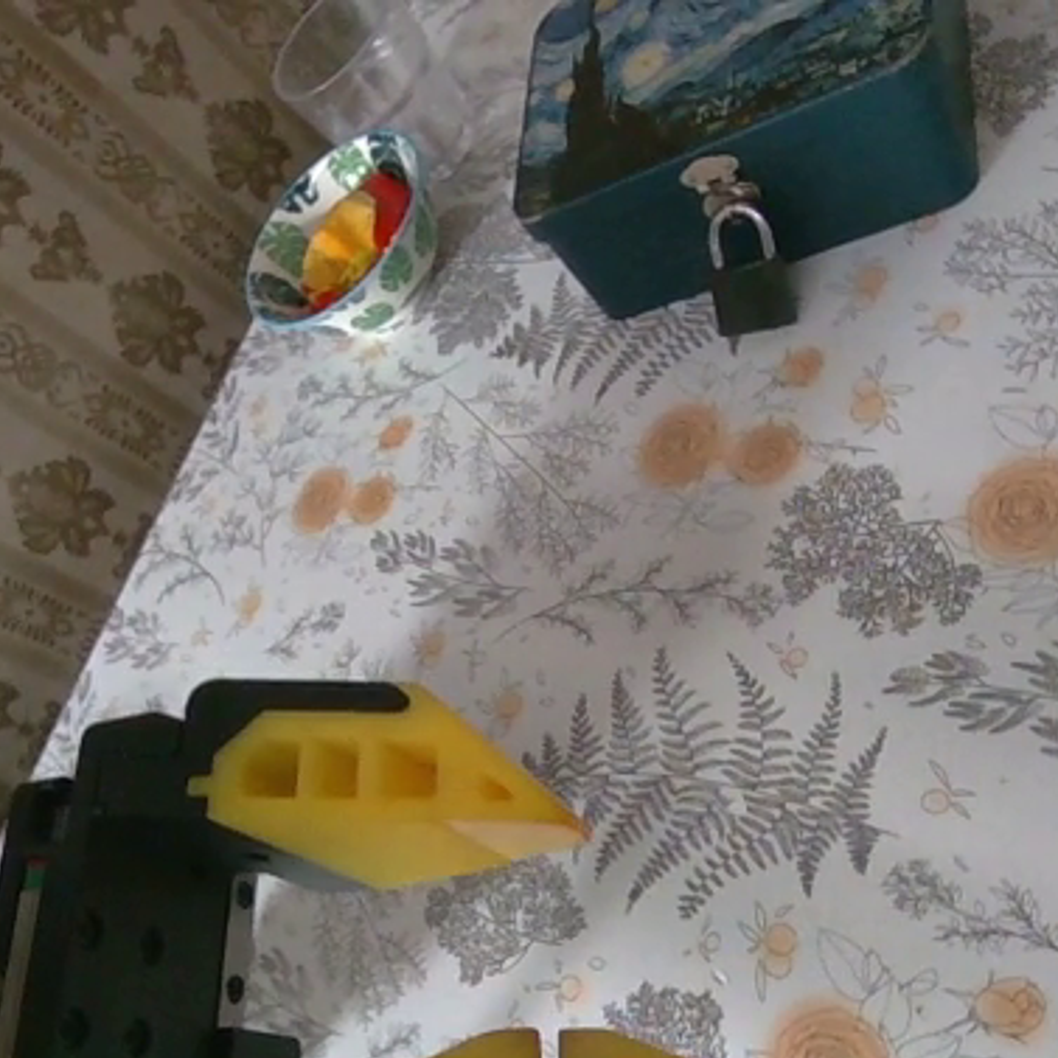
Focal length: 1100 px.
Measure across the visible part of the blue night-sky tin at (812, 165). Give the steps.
Actual span ≈ 18.6 cm
Edge pixels: (517, 165), (978, 165)
Span in the image = 978 - 517 = 461 px
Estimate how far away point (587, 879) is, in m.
0.41
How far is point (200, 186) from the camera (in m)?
0.74
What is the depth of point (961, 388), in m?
0.40
